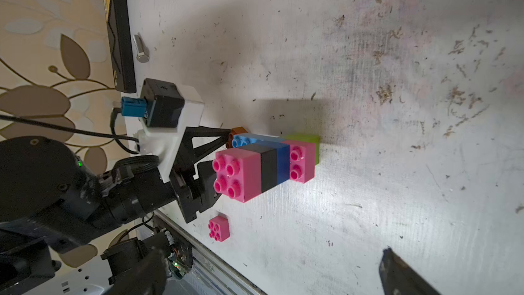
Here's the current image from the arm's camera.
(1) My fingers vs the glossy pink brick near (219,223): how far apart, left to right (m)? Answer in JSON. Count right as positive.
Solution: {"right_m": -0.095}
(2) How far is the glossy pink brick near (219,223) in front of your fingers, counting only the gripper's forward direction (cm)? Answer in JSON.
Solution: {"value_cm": 20.2}
